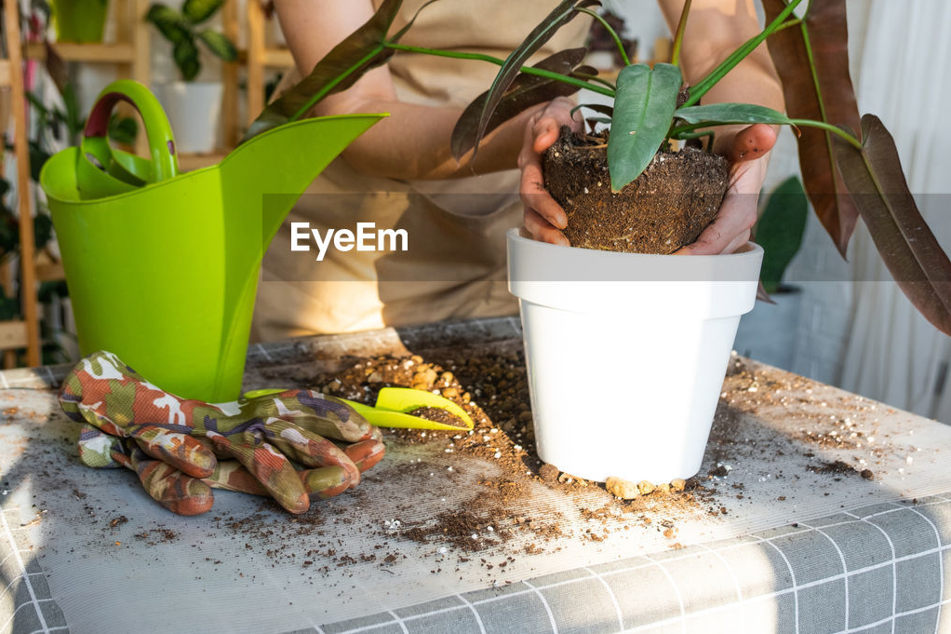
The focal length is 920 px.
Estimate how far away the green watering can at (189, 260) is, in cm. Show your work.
Endpoints: (347, 115), (197, 399)
Real span ≈ 23.1 cm
Span in pixels = √((347 - 197)² + (399 - 115)²) = 321 px
Distance from the camera = focal length · real span / span in pixels = 920 · 23.1 / 321 = 66.2 cm
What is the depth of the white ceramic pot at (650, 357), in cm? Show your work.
Endpoints: (509, 290), (757, 290)
Real span ≈ 15.4 cm
Span in pixels = 757 - 509 = 248 px
Distance from the camera = focal length · real span / span in pixels = 920 · 15.4 / 248 = 57.1 cm
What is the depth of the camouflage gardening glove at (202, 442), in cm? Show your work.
Endpoints: (59, 400), (379, 461)
Real span ≈ 21.4 cm
Span in pixels = √((379 - 59)² + (461 - 400)²) = 326 px
Distance from the camera = focal length · real span / span in pixels = 920 · 21.4 / 326 = 60.4 cm
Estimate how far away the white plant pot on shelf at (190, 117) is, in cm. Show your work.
Endpoints: (191, 81), (191, 154)
Real span ≈ 18.8 cm
Span in pixels = 154 - 81 = 73 px
Distance from the camera = focal length · real span / span in pixels = 920 · 18.8 / 73 = 236.9 cm
